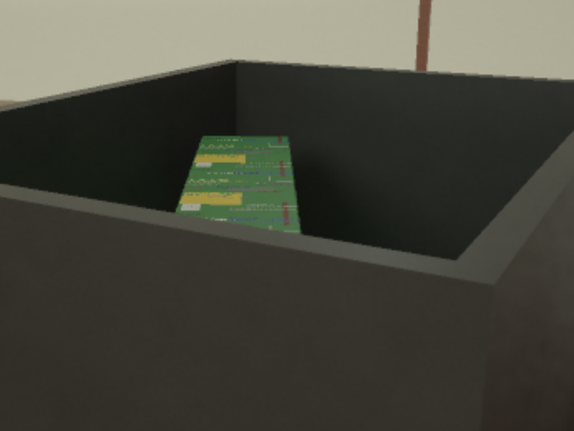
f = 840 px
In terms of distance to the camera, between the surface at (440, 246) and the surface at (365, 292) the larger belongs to the surface at (440, 246).
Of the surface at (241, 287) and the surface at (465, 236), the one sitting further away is the surface at (465, 236).
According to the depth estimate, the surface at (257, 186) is 467 millimeters from the camera.
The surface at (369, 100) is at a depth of 627 millimeters.
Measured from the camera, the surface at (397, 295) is 226 millimeters away.
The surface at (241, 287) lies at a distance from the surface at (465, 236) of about 401 millimeters.
